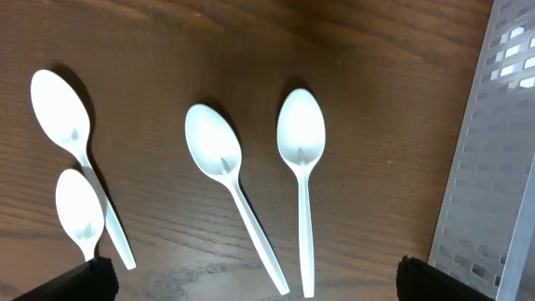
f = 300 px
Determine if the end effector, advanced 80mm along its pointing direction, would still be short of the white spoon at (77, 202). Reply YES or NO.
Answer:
YES
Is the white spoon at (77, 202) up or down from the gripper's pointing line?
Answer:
Move down.
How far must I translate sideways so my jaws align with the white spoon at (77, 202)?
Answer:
Roughly 137mm to the left.
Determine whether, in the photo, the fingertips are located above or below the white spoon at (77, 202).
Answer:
The fingertips appear below the white spoon at (77, 202) in the photo.
